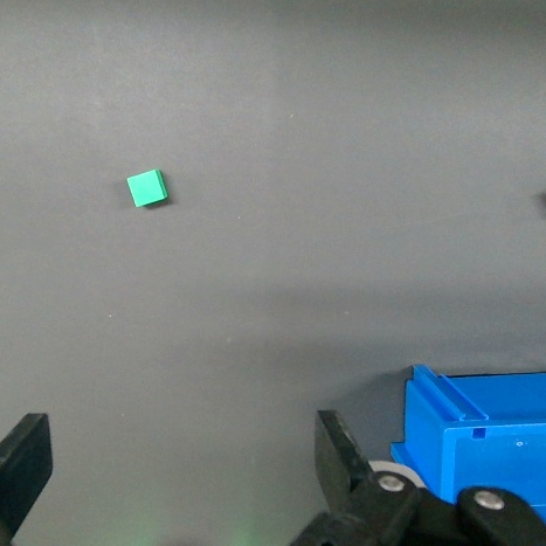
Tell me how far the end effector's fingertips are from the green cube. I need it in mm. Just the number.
402
